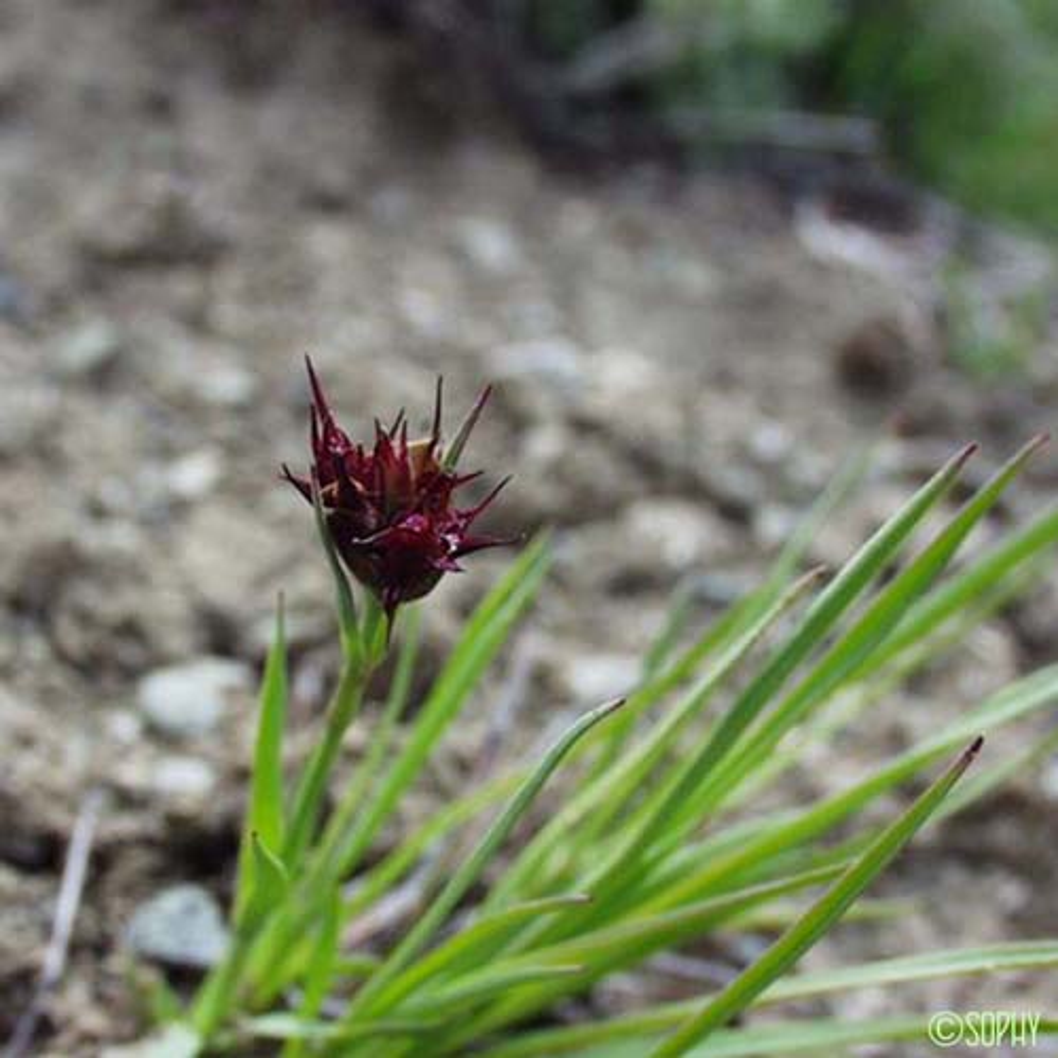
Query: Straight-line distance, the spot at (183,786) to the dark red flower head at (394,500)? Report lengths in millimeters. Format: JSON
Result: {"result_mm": 77}
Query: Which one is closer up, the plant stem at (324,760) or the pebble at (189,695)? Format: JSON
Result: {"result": "plant stem"}
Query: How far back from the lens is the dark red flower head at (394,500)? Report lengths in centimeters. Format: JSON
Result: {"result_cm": 15.1}
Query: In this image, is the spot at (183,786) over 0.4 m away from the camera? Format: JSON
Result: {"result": false}
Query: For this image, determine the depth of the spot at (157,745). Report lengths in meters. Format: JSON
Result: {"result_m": 0.222}
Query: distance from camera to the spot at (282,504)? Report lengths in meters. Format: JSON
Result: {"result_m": 0.261}
